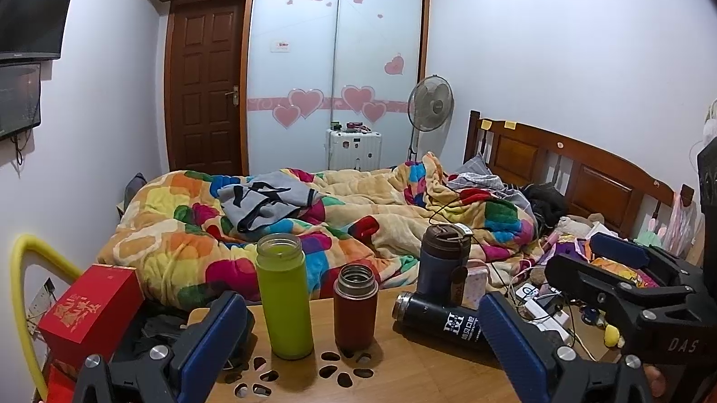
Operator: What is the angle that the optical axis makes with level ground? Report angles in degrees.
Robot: 19
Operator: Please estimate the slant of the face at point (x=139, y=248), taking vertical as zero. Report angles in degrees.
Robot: 76
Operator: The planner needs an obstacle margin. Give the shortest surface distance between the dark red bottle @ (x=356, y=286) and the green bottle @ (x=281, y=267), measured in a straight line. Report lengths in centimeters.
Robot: 3.3
